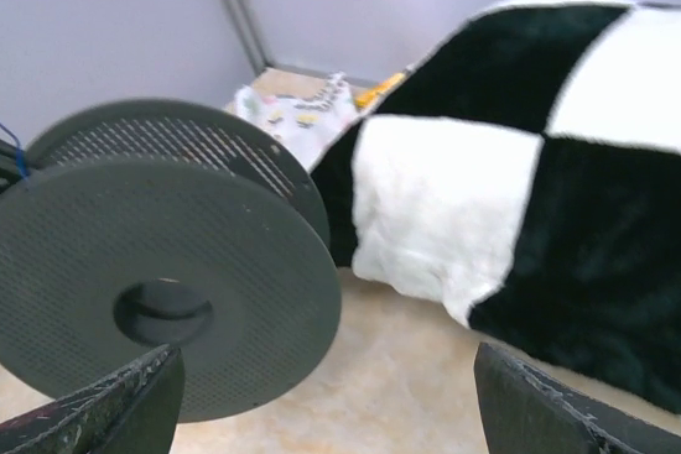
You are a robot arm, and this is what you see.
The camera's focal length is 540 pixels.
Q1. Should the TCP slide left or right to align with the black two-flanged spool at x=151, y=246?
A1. Left

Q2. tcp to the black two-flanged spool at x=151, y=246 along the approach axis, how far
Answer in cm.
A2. 10.1 centimeters

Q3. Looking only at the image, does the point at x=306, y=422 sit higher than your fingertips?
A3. No

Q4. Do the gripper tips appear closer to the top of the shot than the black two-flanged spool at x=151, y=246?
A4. No

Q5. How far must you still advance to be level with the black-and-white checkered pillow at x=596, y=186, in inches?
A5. 6.7 inches

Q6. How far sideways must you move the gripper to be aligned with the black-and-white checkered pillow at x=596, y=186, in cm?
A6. Right 15.7 centimeters

